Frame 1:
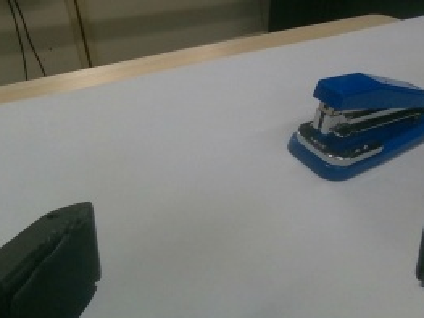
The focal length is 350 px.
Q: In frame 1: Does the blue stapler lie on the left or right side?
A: right
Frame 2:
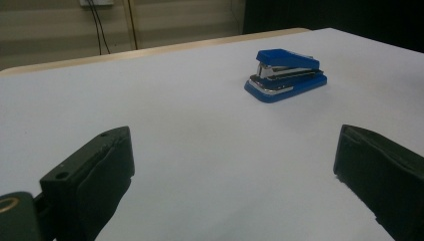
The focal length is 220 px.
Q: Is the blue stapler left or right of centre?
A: right
